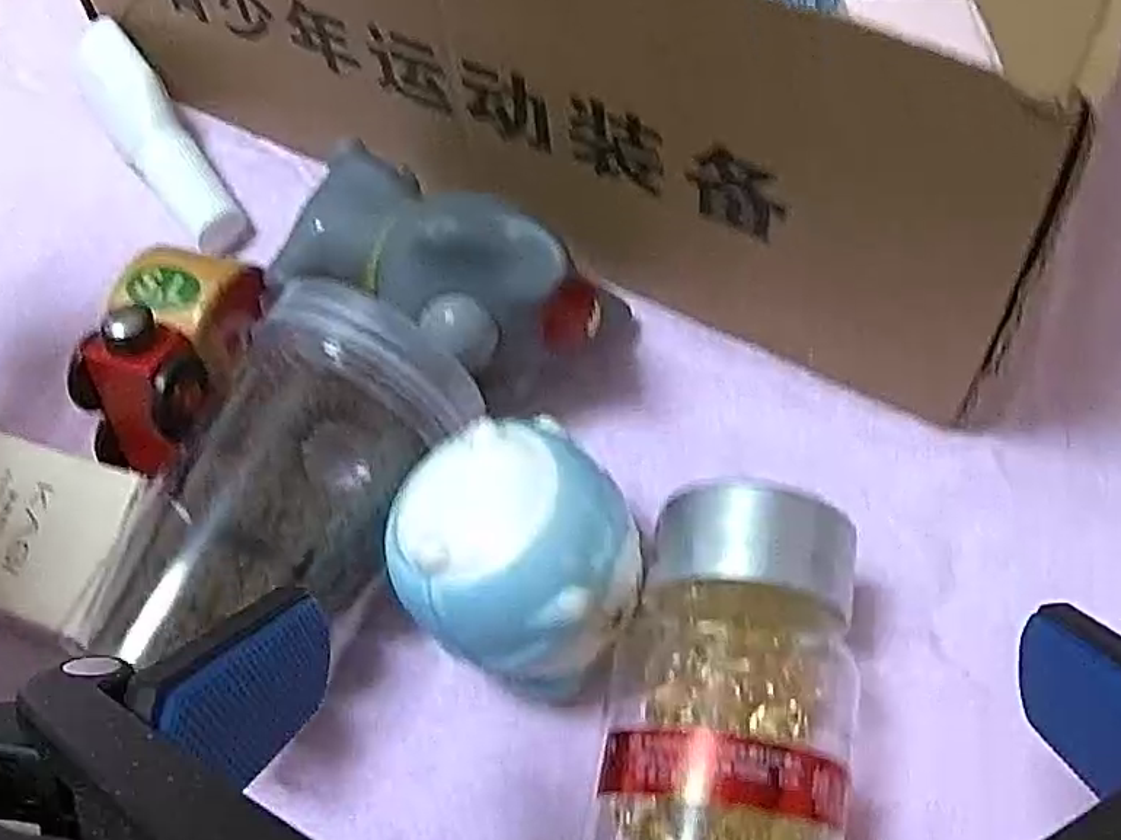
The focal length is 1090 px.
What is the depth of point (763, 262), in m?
0.232
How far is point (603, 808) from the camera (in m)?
0.173
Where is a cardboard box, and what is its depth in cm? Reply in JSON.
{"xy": [840, 194], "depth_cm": 20.4}
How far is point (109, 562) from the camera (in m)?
0.202
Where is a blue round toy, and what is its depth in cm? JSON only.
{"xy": [508, 542], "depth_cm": 18.1}
